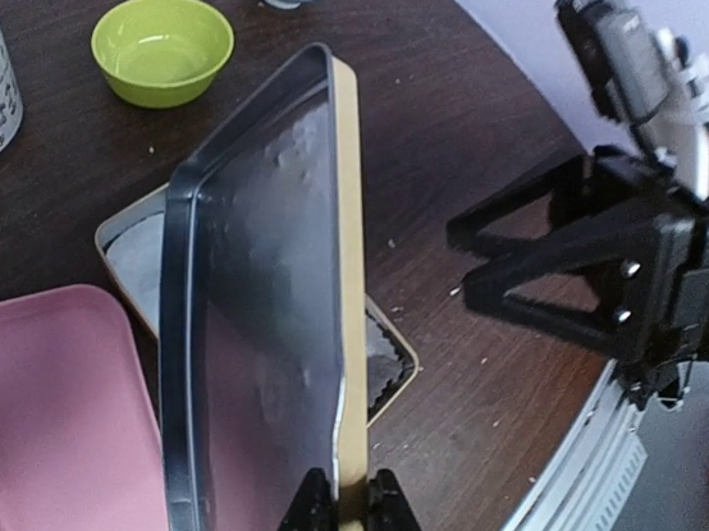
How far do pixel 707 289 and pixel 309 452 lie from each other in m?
0.149

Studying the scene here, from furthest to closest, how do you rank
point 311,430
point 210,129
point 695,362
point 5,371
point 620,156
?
point 695,362 → point 210,129 → point 5,371 → point 620,156 → point 311,430

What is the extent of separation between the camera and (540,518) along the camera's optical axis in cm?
31.5

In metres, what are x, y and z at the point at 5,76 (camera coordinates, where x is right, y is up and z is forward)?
(-0.239, 0.131, 0.209)

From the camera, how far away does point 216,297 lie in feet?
0.497

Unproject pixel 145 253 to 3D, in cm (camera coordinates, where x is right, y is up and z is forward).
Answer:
(-13.9, 0.8, 26.3)

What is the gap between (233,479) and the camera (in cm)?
13.1

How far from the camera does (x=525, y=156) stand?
1.554 ft

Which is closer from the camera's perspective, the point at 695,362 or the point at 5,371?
the point at 5,371

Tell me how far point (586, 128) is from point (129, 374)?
632 mm

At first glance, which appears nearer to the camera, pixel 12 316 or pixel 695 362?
pixel 12 316

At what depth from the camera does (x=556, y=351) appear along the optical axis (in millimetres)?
387

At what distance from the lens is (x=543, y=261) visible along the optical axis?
14.1 cm

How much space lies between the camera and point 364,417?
81 millimetres

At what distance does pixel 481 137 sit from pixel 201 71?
0.987ft

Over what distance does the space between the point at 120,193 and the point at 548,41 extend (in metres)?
0.622

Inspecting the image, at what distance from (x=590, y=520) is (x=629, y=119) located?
38.8cm

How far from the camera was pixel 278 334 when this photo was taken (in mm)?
117

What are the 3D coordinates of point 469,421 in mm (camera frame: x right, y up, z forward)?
(92, -125, 323)

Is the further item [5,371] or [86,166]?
[86,166]

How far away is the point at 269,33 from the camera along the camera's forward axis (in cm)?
38.8

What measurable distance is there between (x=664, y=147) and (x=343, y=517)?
17.4cm

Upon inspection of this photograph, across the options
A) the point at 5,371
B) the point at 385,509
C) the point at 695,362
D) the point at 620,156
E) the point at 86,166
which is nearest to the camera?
the point at 385,509
